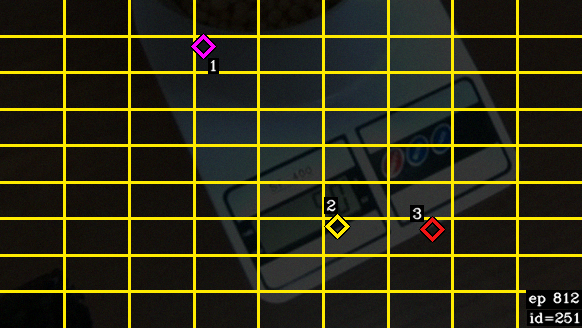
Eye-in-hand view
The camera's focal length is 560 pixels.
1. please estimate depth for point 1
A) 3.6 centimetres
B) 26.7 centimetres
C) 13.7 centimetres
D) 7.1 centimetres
B)
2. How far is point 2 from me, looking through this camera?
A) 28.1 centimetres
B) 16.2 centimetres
A)
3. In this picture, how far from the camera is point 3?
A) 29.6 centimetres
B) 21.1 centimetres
A)
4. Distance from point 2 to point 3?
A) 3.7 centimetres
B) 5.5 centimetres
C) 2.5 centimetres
B)
